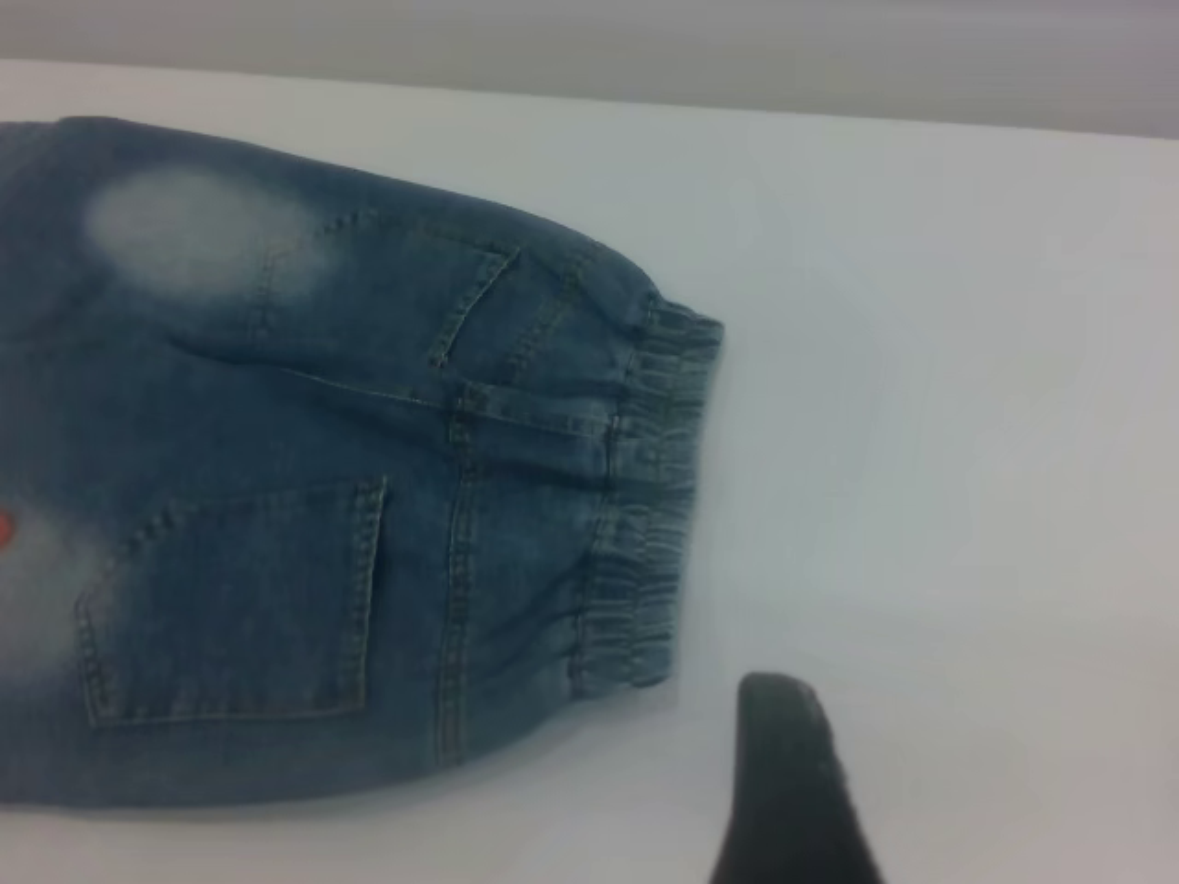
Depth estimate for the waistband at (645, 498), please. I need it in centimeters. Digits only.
51.6
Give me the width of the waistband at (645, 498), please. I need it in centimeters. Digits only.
3.8
